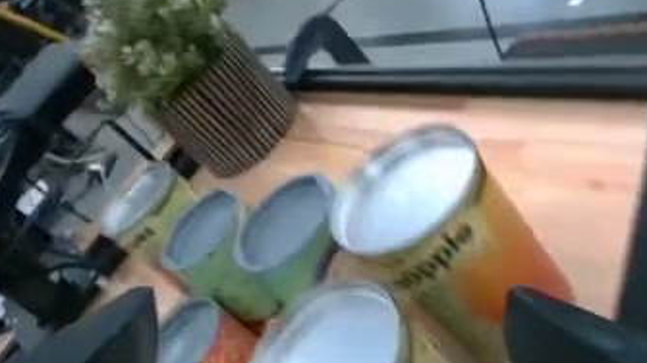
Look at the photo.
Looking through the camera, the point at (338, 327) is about 230 mm away.
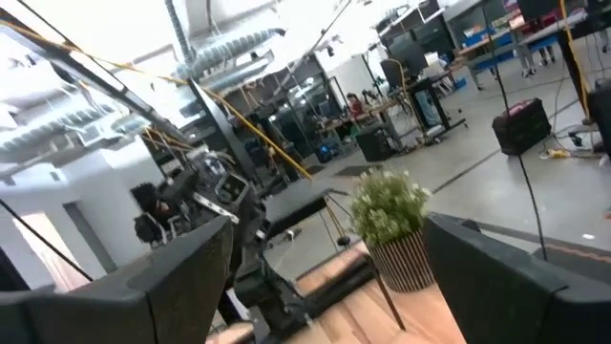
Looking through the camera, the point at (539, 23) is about 2743 mm away.
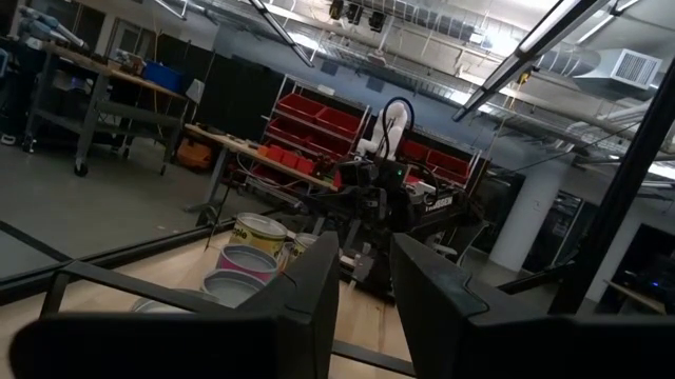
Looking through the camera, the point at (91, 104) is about 3144 mm away.
